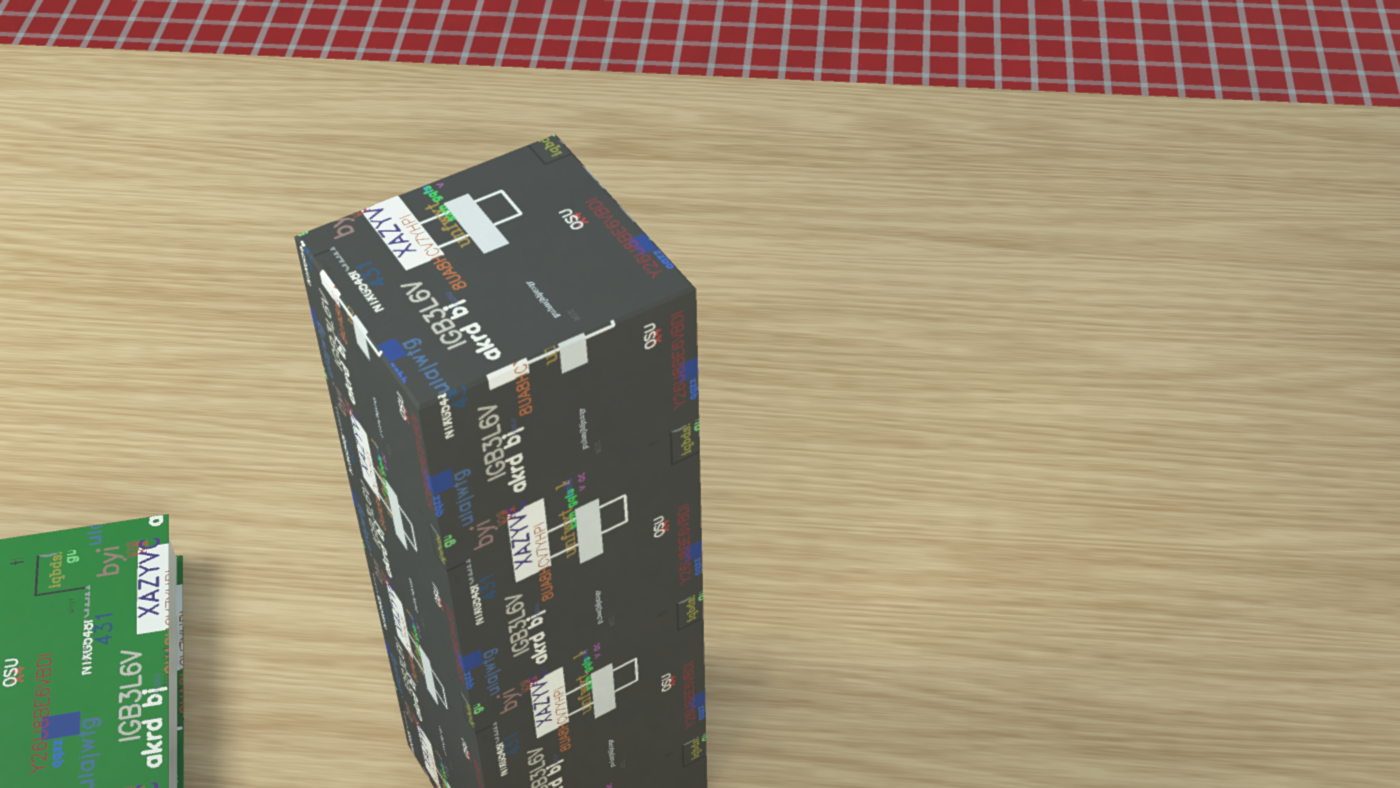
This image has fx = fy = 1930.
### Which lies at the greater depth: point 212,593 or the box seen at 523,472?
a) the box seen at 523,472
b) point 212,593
b

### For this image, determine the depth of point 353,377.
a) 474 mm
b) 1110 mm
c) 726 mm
a

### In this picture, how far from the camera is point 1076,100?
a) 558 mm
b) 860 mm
b

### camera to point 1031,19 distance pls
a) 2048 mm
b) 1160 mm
a

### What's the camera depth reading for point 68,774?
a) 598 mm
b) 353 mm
a

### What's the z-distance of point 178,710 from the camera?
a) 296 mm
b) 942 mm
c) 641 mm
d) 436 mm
c

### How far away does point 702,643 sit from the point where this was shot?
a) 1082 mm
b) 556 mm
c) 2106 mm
b

